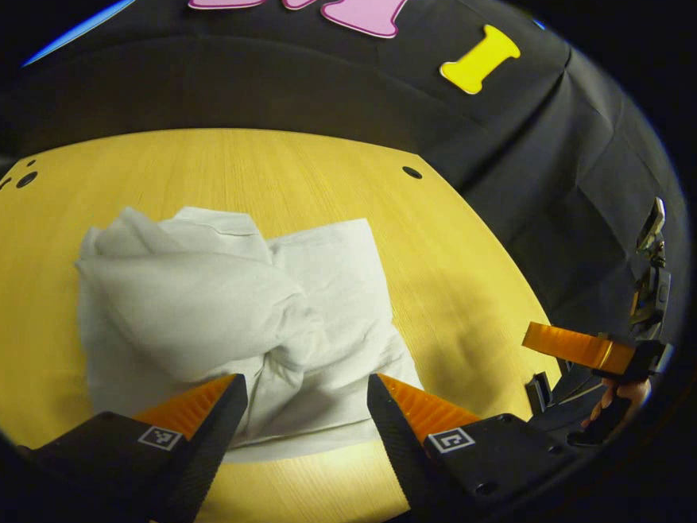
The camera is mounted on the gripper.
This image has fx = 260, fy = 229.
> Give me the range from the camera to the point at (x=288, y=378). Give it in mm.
173 millimetres
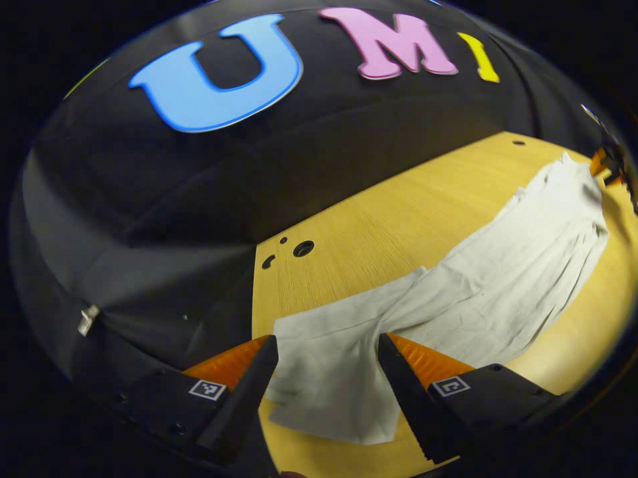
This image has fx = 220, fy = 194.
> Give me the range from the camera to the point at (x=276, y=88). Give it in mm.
313 millimetres
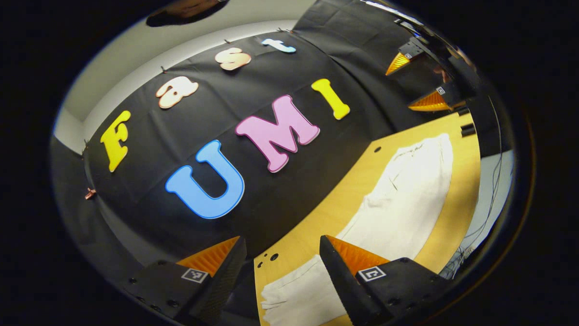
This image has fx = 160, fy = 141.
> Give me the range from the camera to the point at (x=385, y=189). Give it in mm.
518 millimetres
